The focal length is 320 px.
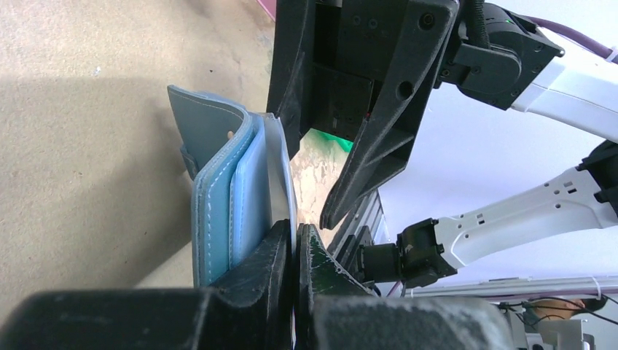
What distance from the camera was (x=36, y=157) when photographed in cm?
14.2

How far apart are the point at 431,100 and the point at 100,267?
696mm

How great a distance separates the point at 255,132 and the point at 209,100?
0.162 feet

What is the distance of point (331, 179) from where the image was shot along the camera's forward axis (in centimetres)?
51.7

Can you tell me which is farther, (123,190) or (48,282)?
(123,190)

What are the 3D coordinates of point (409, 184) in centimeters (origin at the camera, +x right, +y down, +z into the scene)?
(24.0, 2.1, 77.7)

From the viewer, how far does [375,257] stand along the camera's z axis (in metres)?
0.51

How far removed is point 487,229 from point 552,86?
0.22 meters

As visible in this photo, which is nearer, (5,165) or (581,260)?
(5,165)

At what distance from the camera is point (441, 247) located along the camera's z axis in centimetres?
44.6

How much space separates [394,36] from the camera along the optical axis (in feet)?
0.56

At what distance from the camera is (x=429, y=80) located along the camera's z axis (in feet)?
0.57

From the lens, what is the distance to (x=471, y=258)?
17.26 inches

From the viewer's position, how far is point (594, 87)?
0.25 meters

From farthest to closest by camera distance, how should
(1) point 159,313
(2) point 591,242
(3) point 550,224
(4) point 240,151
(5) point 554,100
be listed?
(2) point 591,242 → (3) point 550,224 → (5) point 554,100 → (4) point 240,151 → (1) point 159,313

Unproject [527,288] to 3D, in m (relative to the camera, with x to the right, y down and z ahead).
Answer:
(0.496, 0.259, 0.720)

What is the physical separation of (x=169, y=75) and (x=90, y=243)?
0.13 m

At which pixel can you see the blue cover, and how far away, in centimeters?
(218,211), 9.6 centimeters
